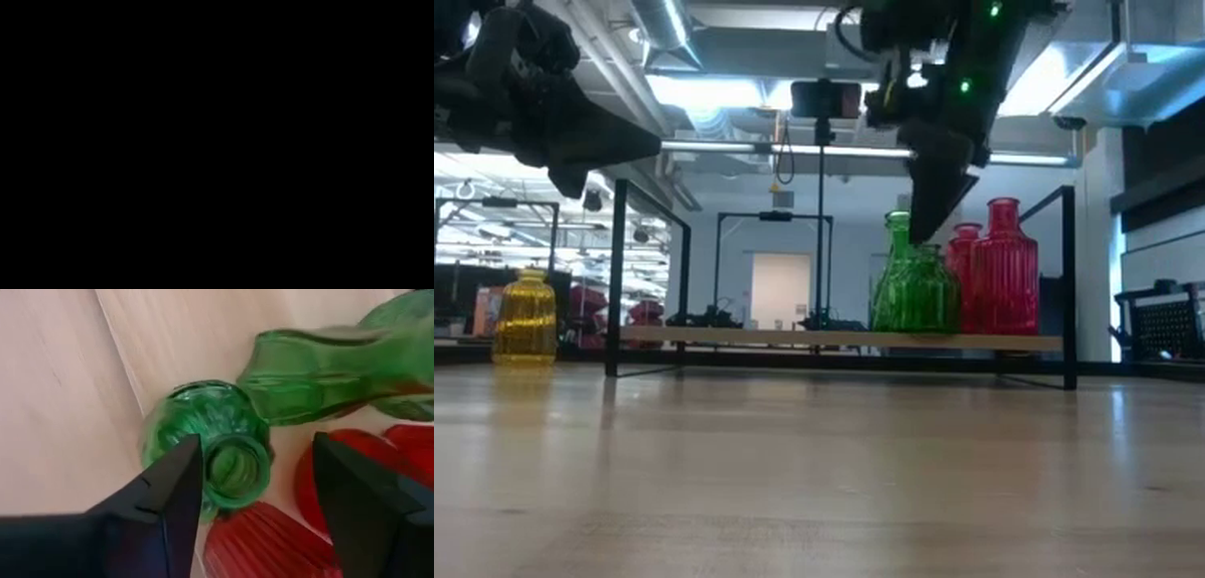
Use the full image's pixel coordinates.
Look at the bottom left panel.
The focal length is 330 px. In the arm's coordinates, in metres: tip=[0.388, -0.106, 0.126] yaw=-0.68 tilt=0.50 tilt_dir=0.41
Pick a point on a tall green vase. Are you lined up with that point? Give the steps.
Tall green vase: pixel (374, 366)
Spot straight below the gripper: (222, 444)
Offset right in the picture ~ 0.057 m
Offset up in the picture ~ 0.033 m
Picture right, in the arm's axes = (cos(yaw), sin(yaw)) = (cos(-0.68), sin(-0.68)) = (0.778, -0.629)
Picture up, in the arm's axes = (-sin(yaw), cos(yaw)) = (0.629, 0.778)
Move = offset right * picture right + offset up * picture up = 0.057 * (0.778, -0.629) + 0.033 * (0.629, 0.778) = (0.065, -0.010) m
Target = tip + move = (0.388, -0.106) + (0.065, -0.010) = (0.453, -0.116) m
Distance to move = sqrt(0.065**2 + (-0.010)**2) = 0.066 m
Lined up (within 0.02 m)? 0.066 >= 0.02, so no
